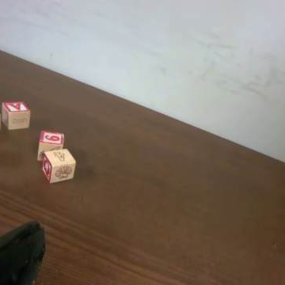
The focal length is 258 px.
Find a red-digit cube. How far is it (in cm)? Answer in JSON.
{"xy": [52, 142], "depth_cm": 34.8}
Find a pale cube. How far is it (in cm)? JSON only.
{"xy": [59, 165], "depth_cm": 31.9}
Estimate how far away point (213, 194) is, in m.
0.427
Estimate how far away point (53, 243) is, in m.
0.259
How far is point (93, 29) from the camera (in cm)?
57.3
